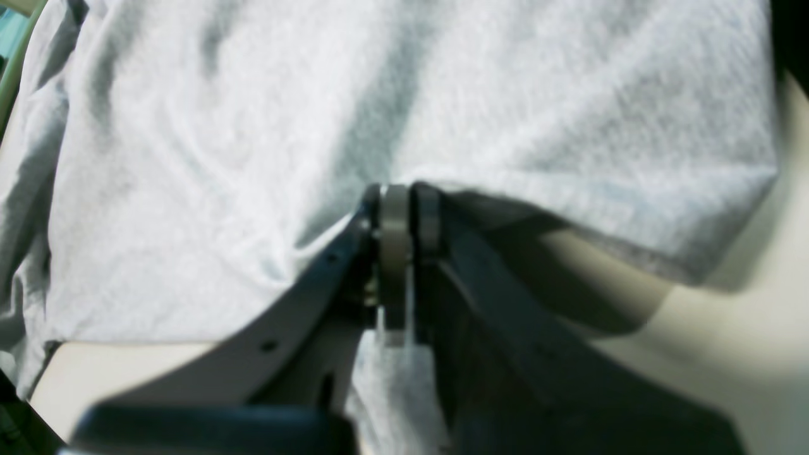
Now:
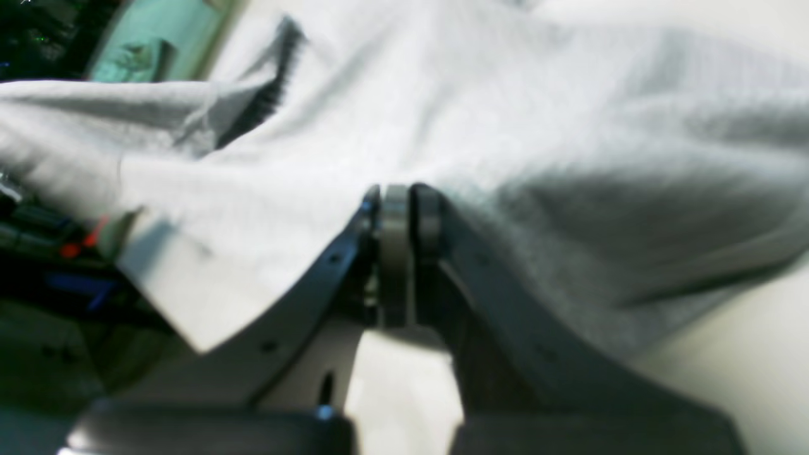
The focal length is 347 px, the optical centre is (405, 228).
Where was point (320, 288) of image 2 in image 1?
on the gripper
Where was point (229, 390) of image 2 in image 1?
on the gripper
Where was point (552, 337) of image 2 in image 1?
on the gripper
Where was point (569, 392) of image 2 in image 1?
on the gripper
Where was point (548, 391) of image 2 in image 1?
on the gripper
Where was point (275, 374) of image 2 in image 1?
on the gripper
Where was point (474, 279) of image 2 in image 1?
on the gripper
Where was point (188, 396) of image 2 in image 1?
on the gripper
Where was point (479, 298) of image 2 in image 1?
on the gripper
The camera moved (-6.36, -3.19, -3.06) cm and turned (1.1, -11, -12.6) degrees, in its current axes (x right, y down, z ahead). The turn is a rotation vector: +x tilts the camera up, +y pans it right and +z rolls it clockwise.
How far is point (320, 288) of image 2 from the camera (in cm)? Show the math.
In image 1: it moves with the camera, so can't triangulate
Depth: about 7.3 cm
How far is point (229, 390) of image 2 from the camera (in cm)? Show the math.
In image 1: it moves with the camera, so can't triangulate
Depth: about 5.0 cm
